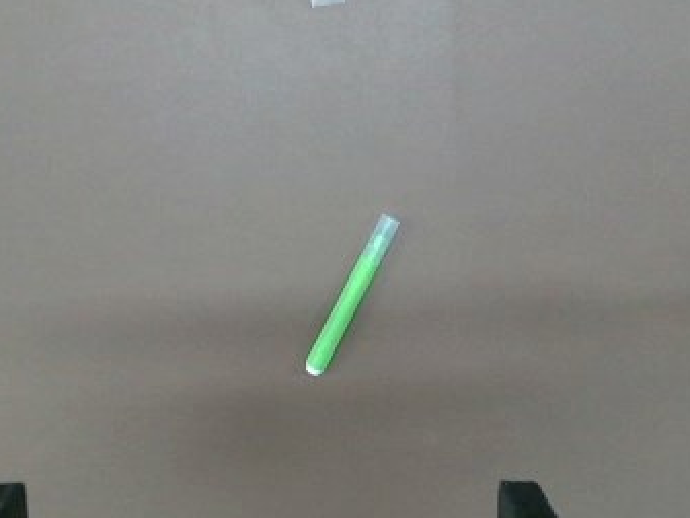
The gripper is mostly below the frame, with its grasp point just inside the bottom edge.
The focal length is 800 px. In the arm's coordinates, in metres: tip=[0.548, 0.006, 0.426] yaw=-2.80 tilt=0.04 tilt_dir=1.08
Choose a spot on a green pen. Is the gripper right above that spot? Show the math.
Green pen: pixel (350, 297)
Spot straight below the gripper: (318, 214)
Gap right in the image ≈ 0.023 m
Gap up in the image ≈ -0.061 m
Image right, in the arm's axes = (cos(yaw), sin(yaw)) = (cos(-2.80), sin(-2.80)) = (-0.942, -0.335)
Image up, in the arm's axes = (-sin(yaw), cos(yaw)) = (0.335, -0.942)
Move = gap right * image right + gap up * image up = 0.023 * (-0.942, -0.335) + (-0.061) * (0.335, -0.942) = (-0.042, 0.050) m
New position = tip + move = (0.548, 0.006) + (-0.042, 0.050) = (0.506, 0.056) m
Length of the move = sqrt((-0.042)^2 + 0.050^2) = 0.065 m
Lined up (within 0.02 m)? 0.065 >= 0.02, so no
